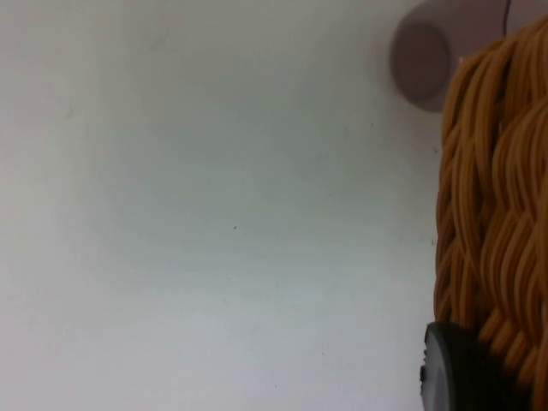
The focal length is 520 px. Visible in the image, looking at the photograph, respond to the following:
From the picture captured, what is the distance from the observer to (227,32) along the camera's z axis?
10.88 inches

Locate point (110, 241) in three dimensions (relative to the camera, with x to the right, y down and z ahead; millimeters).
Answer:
(-85, 14, 267)

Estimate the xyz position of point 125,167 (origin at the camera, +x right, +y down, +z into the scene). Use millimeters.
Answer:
(-76, -24, 266)

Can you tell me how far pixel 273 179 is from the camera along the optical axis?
0.297 metres

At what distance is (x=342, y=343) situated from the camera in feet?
1.080

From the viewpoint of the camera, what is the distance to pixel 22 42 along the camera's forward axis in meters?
0.241

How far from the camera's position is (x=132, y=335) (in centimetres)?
27.8

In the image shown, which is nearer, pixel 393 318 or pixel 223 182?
pixel 223 182

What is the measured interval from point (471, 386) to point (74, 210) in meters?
0.217

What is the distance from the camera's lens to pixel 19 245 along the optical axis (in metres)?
0.252

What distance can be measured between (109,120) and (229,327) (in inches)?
5.10

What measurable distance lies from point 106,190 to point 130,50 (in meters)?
0.070

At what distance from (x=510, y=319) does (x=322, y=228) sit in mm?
224

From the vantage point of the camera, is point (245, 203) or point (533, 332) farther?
point (245, 203)

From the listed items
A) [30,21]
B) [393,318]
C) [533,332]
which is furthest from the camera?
[393,318]

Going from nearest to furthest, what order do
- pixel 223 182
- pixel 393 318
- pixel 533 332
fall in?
1. pixel 533 332
2. pixel 223 182
3. pixel 393 318

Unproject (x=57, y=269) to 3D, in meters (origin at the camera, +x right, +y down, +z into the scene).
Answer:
(-0.108, 0.027, 0.260)

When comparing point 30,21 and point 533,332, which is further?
point 30,21

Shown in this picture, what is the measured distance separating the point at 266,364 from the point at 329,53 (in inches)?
7.24

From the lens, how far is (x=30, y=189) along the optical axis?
25.0cm

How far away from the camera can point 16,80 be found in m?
0.242

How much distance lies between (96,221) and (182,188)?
0.151 ft

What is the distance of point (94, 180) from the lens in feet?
0.855
